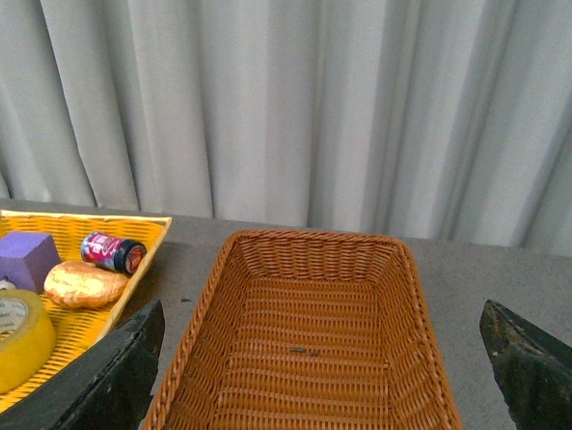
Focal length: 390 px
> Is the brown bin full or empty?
The brown bin is empty.
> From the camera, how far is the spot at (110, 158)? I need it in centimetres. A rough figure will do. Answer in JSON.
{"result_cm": 66}
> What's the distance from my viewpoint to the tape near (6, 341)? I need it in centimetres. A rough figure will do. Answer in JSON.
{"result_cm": 38}
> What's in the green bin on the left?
The bin on the left is yellow, not green, and it holds a purple block, a can, a bread-like item and a round yellow object.
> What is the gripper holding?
Nothing
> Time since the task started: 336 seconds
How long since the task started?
It has been 336 seconds since the task started.
